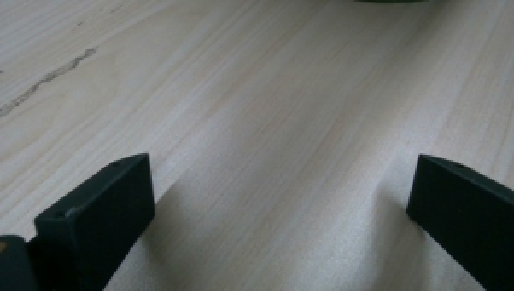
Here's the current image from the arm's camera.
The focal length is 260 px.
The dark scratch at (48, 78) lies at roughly 12.5cm from the camera.
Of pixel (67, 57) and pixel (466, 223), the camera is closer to pixel (466, 223).
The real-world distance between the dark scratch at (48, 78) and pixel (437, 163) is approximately 16.5cm.
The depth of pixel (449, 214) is 7.3cm.
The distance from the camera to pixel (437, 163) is 7.7cm.
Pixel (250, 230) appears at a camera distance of 9.5cm.
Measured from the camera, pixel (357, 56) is 13.3cm away.
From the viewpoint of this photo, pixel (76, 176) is 10.4cm away.
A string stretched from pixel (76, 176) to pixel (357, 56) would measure 13.8cm.
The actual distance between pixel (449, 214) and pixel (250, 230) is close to 6.1cm.
